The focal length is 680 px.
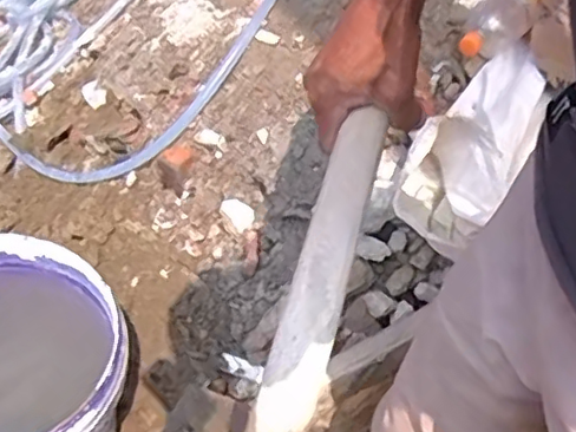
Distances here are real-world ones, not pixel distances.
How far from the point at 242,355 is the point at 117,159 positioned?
1.445ft

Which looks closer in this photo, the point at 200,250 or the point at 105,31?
the point at 200,250

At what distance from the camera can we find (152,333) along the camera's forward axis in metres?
1.030

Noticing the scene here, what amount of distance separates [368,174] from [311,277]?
9.0 cm

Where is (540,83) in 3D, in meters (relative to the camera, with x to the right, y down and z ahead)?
(0.371, -0.195, 1.035)

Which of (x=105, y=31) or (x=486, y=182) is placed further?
(x=105, y=31)

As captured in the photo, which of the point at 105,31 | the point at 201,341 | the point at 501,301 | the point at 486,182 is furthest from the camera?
the point at 105,31

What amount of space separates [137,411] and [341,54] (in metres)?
0.670

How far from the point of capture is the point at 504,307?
0.501 meters

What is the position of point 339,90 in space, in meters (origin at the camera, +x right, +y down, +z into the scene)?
(0.036, -0.090, 0.500)

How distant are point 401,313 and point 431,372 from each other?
1.192 ft

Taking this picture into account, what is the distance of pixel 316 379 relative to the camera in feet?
1.461

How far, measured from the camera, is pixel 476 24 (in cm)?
106.1

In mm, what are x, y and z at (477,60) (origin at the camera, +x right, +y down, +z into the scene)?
(294, -241, 1092)

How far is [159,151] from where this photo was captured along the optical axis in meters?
1.164

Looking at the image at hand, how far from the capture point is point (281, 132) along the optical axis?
1084 millimetres

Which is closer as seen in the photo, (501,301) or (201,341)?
(501,301)

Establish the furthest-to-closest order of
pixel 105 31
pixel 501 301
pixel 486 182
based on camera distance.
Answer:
pixel 105 31, pixel 486 182, pixel 501 301

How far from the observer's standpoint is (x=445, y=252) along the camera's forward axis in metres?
1.003

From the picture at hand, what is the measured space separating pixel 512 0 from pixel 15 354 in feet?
2.924

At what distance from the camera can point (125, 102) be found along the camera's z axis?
121.7 cm

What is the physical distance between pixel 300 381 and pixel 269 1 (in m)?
0.895

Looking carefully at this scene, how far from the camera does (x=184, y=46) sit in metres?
1.171
